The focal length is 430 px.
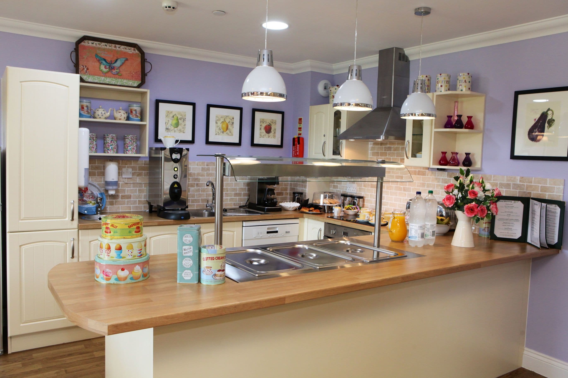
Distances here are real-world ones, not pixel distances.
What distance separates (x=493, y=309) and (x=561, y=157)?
3.88ft

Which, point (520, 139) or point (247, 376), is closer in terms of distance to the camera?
point (247, 376)

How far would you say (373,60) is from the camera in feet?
14.4

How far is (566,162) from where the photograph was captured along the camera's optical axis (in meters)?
3.06

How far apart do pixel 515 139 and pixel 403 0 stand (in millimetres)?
1428

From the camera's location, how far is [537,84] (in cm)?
322

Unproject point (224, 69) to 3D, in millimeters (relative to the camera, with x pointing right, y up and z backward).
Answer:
(-648, 1295, -4672)

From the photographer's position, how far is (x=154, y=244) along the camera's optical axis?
378 centimetres

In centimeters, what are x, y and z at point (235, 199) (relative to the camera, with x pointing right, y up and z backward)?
(-55, -12, -487)

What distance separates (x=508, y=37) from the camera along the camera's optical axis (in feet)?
11.0

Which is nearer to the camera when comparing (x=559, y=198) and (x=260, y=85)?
(x=260, y=85)

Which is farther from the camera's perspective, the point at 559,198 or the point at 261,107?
the point at 261,107

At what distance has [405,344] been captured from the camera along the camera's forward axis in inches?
94.7

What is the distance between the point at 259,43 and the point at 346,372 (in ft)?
9.96

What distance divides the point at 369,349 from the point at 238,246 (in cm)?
219

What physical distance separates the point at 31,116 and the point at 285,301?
8.30 feet

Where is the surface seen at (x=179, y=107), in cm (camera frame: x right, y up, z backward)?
(-107, 84, -444)

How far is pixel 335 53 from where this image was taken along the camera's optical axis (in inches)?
172

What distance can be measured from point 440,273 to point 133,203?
303cm

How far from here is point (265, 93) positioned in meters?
2.14

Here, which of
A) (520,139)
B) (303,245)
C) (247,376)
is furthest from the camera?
(520,139)

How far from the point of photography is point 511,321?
10.3 feet

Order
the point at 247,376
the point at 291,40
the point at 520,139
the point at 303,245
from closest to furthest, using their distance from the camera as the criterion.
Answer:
the point at 247,376
the point at 303,245
the point at 520,139
the point at 291,40
